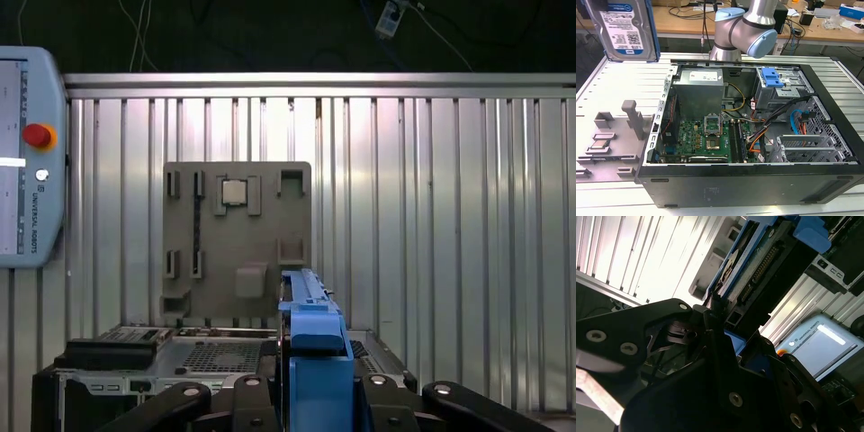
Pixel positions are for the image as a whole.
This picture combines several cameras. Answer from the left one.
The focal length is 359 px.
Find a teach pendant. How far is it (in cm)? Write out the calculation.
Position in the image: (23, 153)
Edge pixels: (33, 47), (33, 268)
Apparent size = 268 - 47 = 221 px
True size ≈ 29.5 cm
Depth = focal length * true size / apparent size = 359 * 29.5 / 221 = 47.9 cm
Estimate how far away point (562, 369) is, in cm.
51.1
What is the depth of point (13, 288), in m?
0.50
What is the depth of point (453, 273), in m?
0.51
